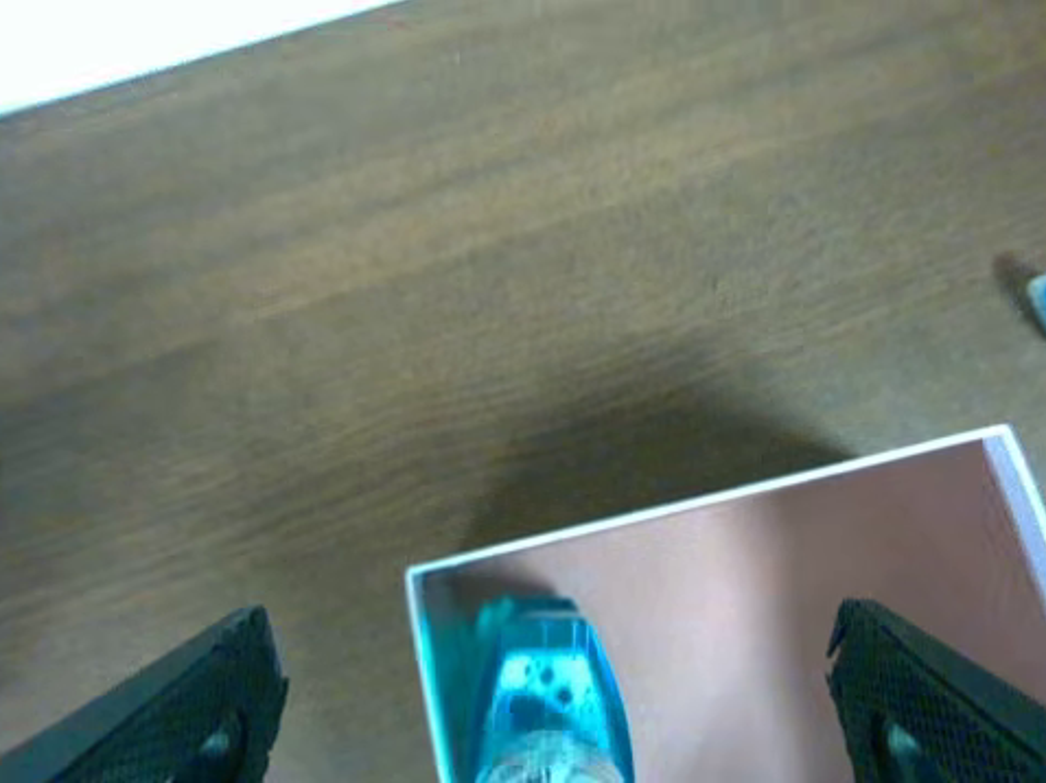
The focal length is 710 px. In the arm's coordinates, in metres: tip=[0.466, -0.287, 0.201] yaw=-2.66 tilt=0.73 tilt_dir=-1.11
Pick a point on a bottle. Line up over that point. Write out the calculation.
Bottle: at (552, 626)
Where the gripper would land: (555, 619)
Gap right in the image ≈ -0.001 m
Gap up in the image ≈ -0.003 m
Image right, in the arm's axes = (cos(yaw), sin(yaw)) = (cos(-2.66), sin(-2.66)) = (-0.886, -0.463)
Image up, in the arm's axes = (-sin(yaw), cos(yaw)) = (0.463, -0.886)
Move = gap right * image right + gap up * image up = -0.001 * (-0.886, -0.463) + (-0.003) * (0.463, -0.886) = (-0.001, 0.003) m
Goal = tip + move = (0.466, -0.287) + (-0.001, 0.003) = (0.465, -0.284) m
Distance to move = sqrt((-0.001)^2 + 0.003^2) = 0.003 m
Already lined up (within 0.02 m)? 0.003 < 0.02, so yes
